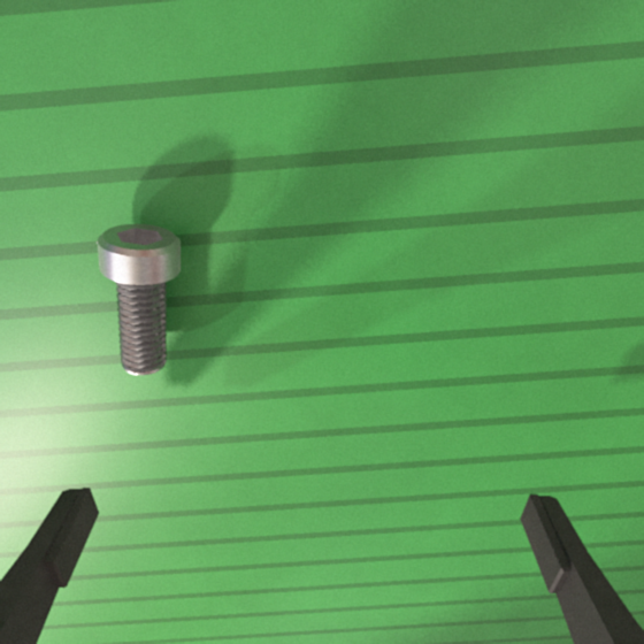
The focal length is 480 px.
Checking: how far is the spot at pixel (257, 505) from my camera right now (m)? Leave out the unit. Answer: 0.147
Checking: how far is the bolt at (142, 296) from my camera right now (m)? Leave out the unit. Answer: 0.097
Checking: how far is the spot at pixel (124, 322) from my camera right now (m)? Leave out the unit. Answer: 0.100
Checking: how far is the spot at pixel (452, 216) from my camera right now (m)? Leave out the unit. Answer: 0.102
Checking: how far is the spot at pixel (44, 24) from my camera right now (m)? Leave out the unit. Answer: 0.083
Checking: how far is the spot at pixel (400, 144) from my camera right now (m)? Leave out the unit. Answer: 0.094
